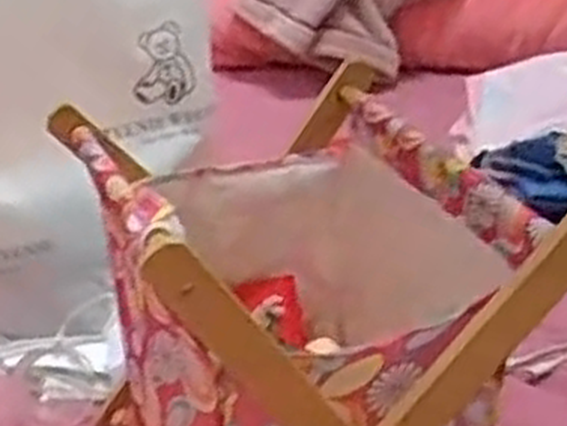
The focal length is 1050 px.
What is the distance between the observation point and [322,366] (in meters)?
0.498

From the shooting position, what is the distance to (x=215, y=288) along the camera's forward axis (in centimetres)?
43.4

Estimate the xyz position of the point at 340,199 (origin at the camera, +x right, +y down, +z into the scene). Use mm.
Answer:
(37, -9, 702)

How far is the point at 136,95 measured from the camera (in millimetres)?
869

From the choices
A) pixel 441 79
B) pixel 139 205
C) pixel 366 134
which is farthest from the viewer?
pixel 441 79

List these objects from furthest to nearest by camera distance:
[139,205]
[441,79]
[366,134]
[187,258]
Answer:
[441,79] > [366,134] > [139,205] > [187,258]

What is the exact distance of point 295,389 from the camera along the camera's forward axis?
18.26 inches

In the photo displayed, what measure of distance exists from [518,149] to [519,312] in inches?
23.56

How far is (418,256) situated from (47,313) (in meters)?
0.347

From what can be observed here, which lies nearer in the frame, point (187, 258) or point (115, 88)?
point (187, 258)

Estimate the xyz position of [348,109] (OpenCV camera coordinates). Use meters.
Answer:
(0.043, -0.069, 0.712)

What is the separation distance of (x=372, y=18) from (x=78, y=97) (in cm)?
67.9

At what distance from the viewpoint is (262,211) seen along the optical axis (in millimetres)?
720

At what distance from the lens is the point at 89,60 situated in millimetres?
842

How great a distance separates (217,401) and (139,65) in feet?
1.402

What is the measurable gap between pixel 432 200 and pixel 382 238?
0.276 feet

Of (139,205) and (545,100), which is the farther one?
(545,100)

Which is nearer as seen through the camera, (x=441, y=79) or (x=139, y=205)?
(x=139, y=205)

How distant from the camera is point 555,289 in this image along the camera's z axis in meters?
0.483

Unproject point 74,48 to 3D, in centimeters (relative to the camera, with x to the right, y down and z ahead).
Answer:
(-16.7, -13.1, 83.3)

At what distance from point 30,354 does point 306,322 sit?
0.230 m

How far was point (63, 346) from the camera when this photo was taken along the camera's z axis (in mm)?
814

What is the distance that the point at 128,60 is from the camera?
86.0 centimetres
